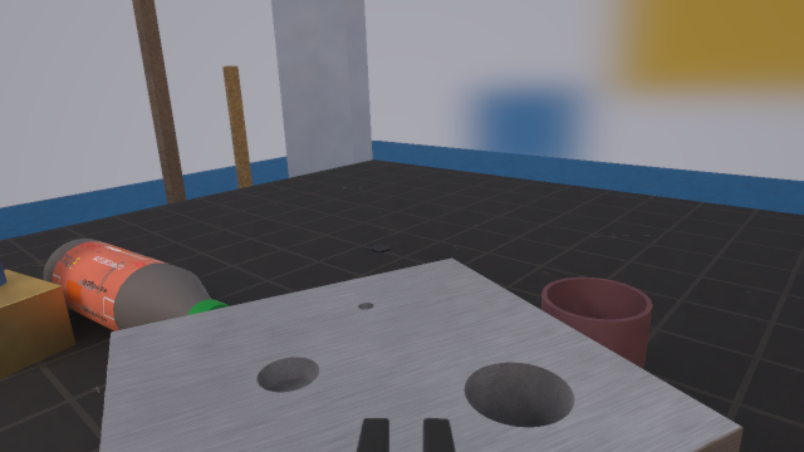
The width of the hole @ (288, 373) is 25mm.
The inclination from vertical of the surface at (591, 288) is 0°.
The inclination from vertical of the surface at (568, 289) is 0°.
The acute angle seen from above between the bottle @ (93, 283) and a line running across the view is 35°.
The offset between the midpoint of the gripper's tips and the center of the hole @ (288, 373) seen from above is 80mm.
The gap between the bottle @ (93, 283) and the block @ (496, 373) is 24mm.
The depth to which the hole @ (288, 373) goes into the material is 11mm.
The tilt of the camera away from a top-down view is 73°.
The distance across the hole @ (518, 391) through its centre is 40mm.
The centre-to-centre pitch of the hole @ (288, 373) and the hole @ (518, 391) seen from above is 92mm.
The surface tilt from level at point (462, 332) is 0°.
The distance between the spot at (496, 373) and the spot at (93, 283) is 275mm.
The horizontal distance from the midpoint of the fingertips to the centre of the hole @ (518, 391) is 64mm.
